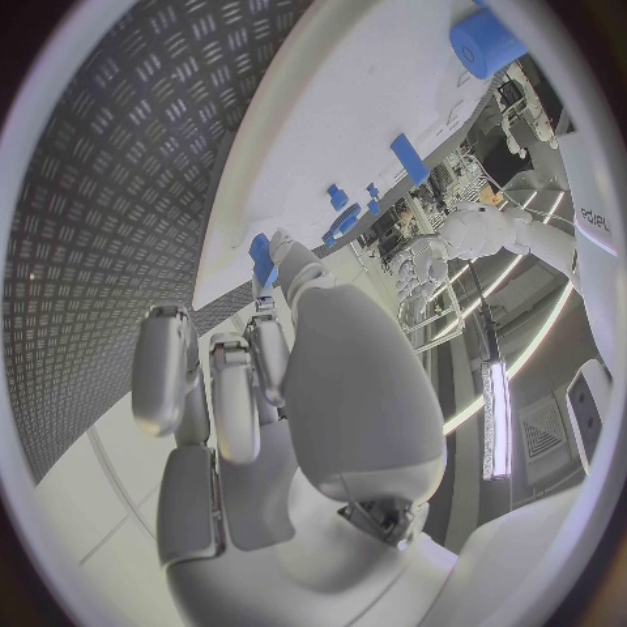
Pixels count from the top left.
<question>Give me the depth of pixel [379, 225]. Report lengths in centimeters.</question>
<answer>Estimated at 193.7 cm.</answer>
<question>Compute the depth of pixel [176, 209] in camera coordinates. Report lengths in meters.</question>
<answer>Close to 0.066 m.</answer>
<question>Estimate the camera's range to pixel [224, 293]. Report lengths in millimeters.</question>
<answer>191 mm from the camera.</answer>
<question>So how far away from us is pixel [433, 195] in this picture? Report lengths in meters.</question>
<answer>I'd estimate 0.673 m.</answer>
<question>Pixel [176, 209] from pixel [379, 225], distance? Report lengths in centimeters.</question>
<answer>Looks like 224.3 cm.</answer>
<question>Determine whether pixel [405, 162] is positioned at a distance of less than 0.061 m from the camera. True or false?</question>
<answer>False</answer>
